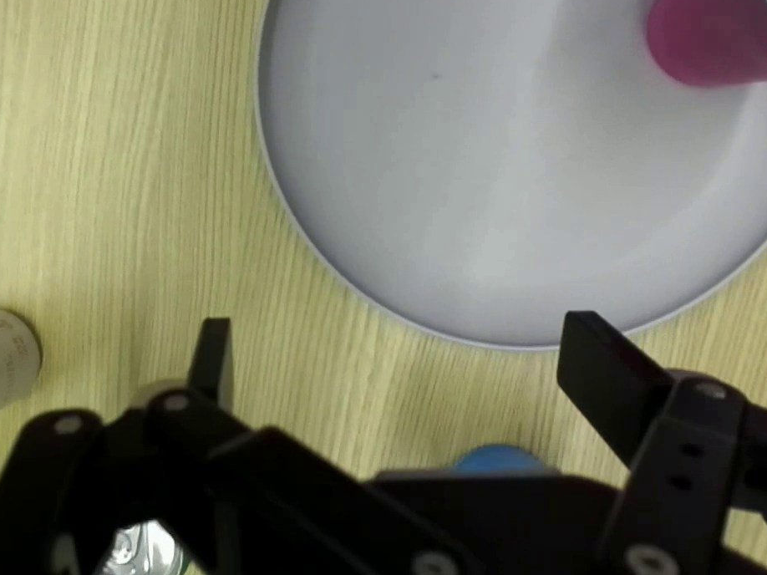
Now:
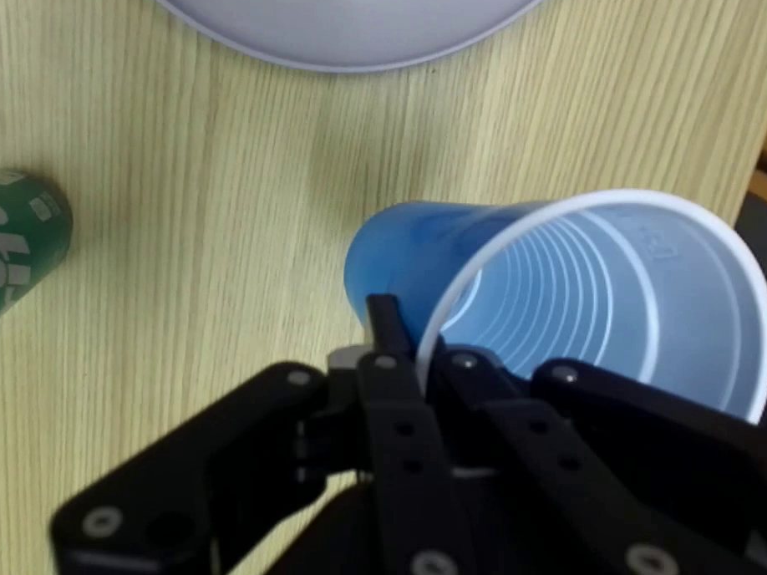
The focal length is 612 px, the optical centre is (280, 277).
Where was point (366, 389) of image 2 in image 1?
on the gripper
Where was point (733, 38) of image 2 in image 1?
out of view
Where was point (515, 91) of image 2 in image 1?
hidden
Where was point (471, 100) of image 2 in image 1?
hidden
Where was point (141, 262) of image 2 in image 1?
hidden
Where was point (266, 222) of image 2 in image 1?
hidden
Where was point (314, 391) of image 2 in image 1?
on the gripper
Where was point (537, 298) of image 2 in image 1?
out of view
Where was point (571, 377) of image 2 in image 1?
on the gripper
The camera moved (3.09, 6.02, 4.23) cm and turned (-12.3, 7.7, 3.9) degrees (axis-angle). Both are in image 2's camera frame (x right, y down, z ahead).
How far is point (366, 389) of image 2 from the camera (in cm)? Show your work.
In image 1: it moves with the camera, so can't triangulate
Depth: about 11.6 cm
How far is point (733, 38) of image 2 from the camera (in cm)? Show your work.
In image 1: out of view, so can't triangulate
Depth: about 28.5 cm
